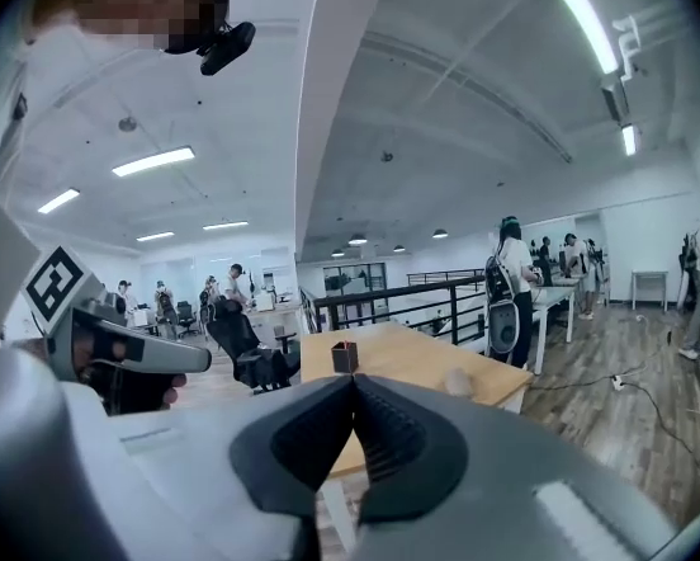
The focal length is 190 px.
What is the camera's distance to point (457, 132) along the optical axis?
2.63 m

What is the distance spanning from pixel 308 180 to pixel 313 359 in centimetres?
161.8

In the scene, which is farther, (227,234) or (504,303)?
(227,234)

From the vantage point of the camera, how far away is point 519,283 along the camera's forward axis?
134.1cm

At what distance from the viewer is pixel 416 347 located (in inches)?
39.33

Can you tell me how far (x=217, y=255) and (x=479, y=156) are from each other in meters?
7.30

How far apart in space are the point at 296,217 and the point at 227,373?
2.52 meters

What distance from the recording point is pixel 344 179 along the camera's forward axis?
404.5cm

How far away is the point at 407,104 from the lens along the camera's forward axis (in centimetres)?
213.1

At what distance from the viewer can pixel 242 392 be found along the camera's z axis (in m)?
1.85

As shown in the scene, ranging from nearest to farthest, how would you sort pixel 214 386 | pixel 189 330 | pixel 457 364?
pixel 457 364 → pixel 214 386 → pixel 189 330

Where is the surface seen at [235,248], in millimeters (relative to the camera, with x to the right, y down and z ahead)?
(-3433, -965, 5196)

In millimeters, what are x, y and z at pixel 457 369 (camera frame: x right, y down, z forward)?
(388, 326, 603)

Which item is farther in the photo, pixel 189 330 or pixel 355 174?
pixel 189 330

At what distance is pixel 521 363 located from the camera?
137.1cm

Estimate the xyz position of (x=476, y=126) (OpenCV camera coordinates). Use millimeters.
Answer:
(2188, -2691, 2413)

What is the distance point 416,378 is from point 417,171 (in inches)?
177.47

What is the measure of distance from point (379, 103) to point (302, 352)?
3.22 meters

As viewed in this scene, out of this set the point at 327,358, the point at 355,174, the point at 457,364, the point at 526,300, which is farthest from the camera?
the point at 355,174

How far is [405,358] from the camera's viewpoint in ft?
2.88

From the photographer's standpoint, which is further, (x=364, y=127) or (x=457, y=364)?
(x=364, y=127)

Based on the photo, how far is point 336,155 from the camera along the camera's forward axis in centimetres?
324.0

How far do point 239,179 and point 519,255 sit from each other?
5.11 meters
